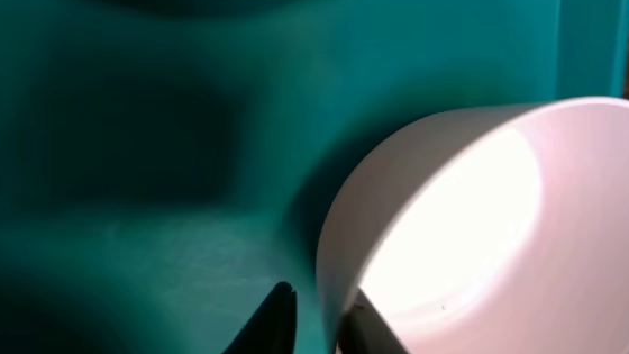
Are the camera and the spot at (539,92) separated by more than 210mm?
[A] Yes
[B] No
B
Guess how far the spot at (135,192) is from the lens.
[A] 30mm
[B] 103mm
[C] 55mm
B
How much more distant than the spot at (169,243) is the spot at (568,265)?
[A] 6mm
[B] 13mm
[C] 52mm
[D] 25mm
D
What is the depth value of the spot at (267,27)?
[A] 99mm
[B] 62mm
A
